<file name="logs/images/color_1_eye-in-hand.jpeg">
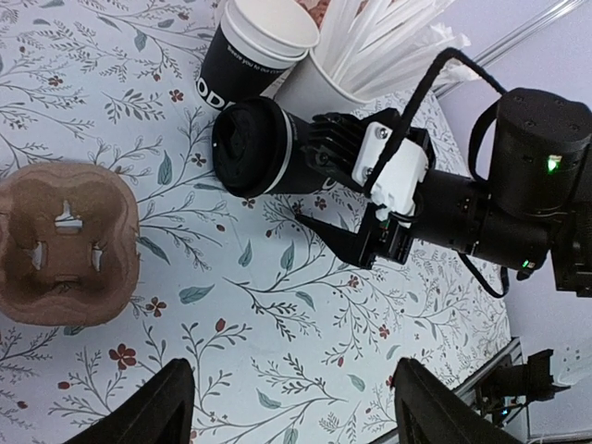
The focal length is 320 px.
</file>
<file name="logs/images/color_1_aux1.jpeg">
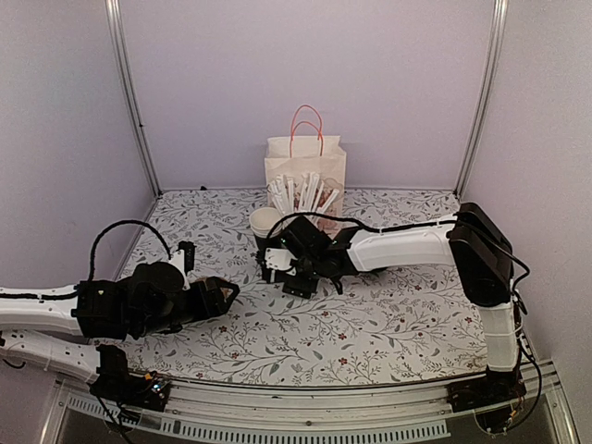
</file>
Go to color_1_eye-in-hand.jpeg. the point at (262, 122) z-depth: 24.9 cm
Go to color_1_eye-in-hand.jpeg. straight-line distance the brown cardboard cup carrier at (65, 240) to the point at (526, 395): 68.0 cm
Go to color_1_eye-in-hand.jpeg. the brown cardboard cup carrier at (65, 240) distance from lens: 18.8 cm
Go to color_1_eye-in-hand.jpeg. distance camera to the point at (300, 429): 24.0 cm
